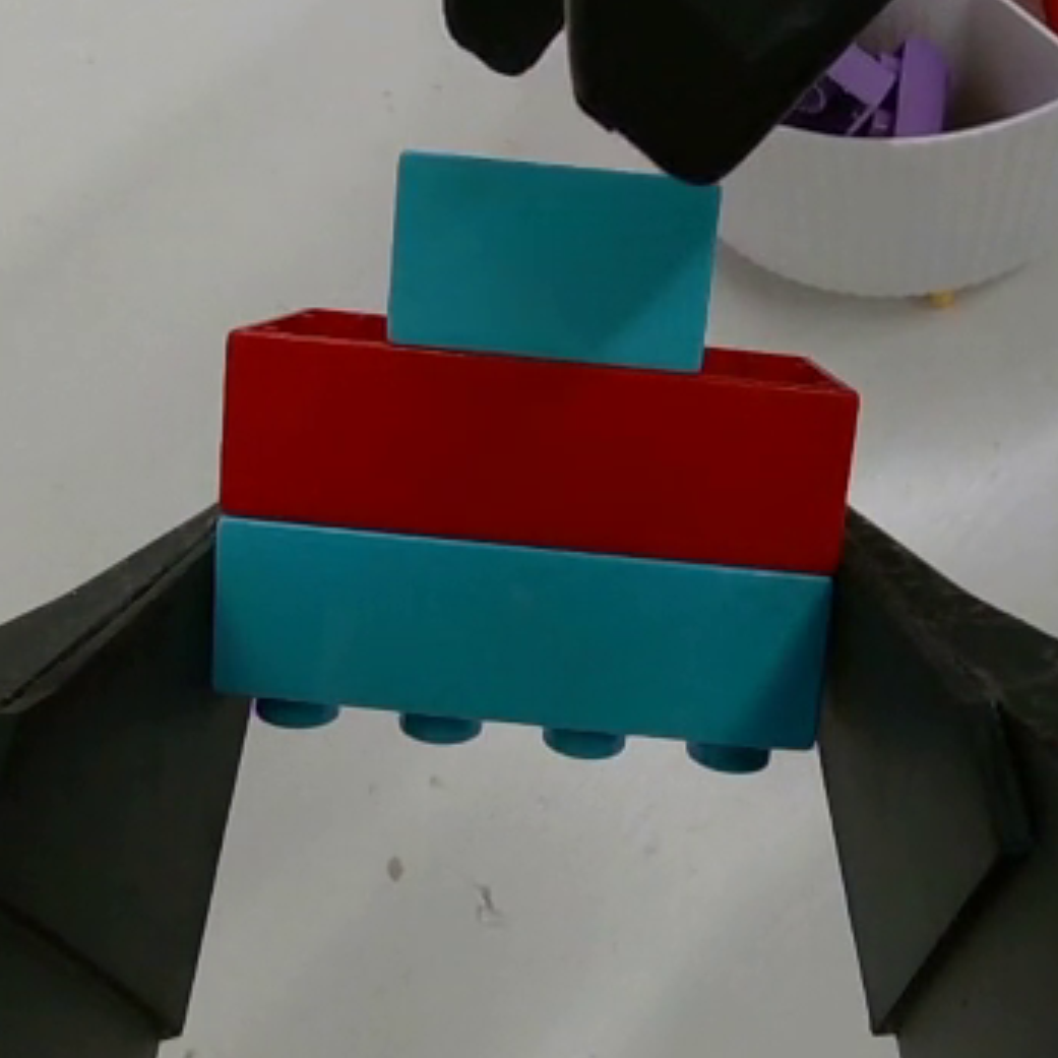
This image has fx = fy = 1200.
**Question:** Which way, leftward or rightward in the camera's view, must the red block @ (718, 464) be slid to knock into the glossy teal brick @ (541, 260)?
**Answer:** Leftward

**Question:** Working left-to-right across the frame, which of the glossy teal brick @ (541, 260) and the red block @ (718, 464) gets handled last, the red block @ (718, 464) or the glossy teal brick @ (541, 260)?
**Answer:** The red block

